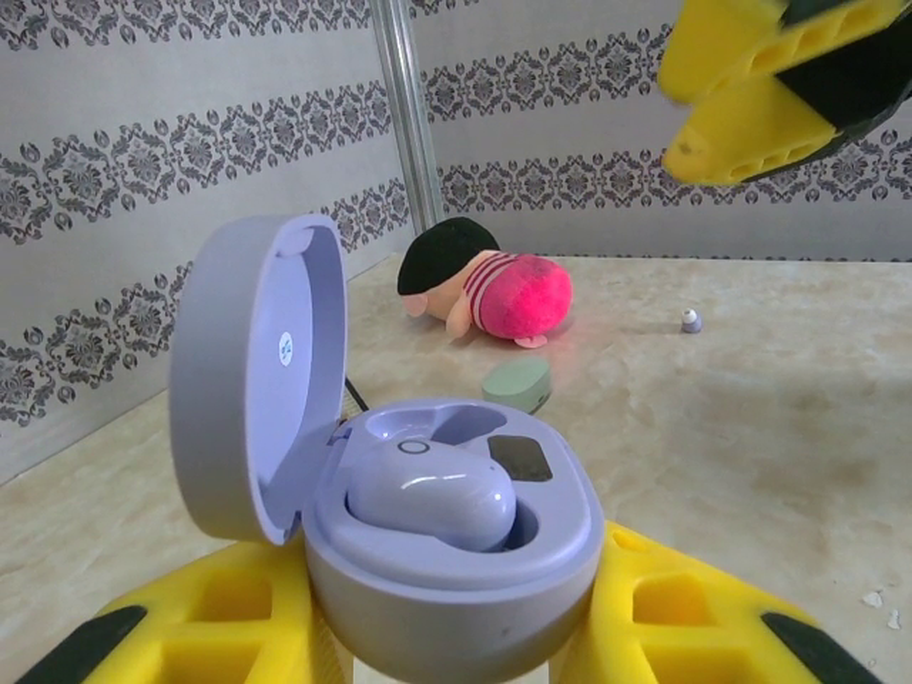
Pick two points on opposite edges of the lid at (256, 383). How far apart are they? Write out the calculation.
Real span ≈ 3.9 cm
Endpoints: (249, 539), (265, 217)
Span in the image = √((265 - 249)² + (539 - 217)²) = 322 px
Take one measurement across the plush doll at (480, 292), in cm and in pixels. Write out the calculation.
Real span ≈ 9.0 cm
Endpoints: (458, 337), (502, 250)
Span in the image = √((502 - 458)² + (337 - 250)²) = 97 px
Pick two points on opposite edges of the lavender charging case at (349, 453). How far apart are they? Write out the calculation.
Real span ≈ 5.8 cm
Endpoints: (183, 296), (557, 649)
Span in the image = √((557 - 183)² + (649 - 296)²) = 514 px
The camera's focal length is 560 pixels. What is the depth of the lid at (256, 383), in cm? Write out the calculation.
Distance = focal length · real span / span in the image = 560 · 3.9 / 322 = 6.8 cm
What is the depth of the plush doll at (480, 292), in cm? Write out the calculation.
Distance = focal length · real span / span in the image = 560 · 9.0 / 97 = 52.0 cm
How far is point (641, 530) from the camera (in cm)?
29.2
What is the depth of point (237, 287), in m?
0.06
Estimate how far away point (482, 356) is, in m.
0.50
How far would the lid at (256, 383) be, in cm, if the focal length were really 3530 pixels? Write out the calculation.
Distance = focal length · real span / span in the image = 3530 · 3.9 / 322 = 42.8 cm
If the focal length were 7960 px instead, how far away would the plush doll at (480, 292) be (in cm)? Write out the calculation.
Distance = focal length · real span / span in the image = 7960 · 9.0 / 97 = 738.6 cm
